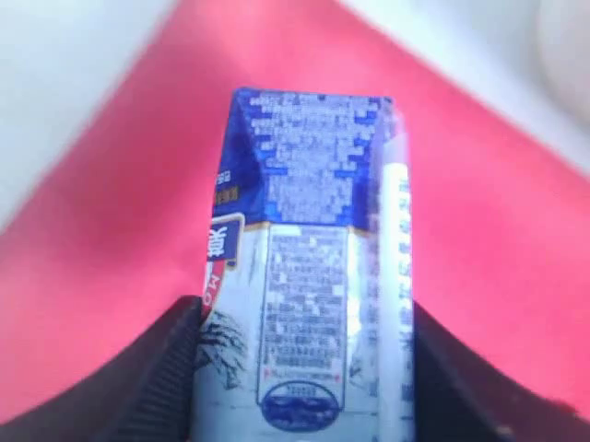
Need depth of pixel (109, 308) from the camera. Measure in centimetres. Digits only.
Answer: 18.8
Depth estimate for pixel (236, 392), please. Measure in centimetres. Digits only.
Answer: 7.4
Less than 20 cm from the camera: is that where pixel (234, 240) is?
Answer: yes
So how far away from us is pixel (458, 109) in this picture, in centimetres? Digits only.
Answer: 18.5
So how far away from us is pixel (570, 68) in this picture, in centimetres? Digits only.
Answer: 18.0
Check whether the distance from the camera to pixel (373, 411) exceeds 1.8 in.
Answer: yes
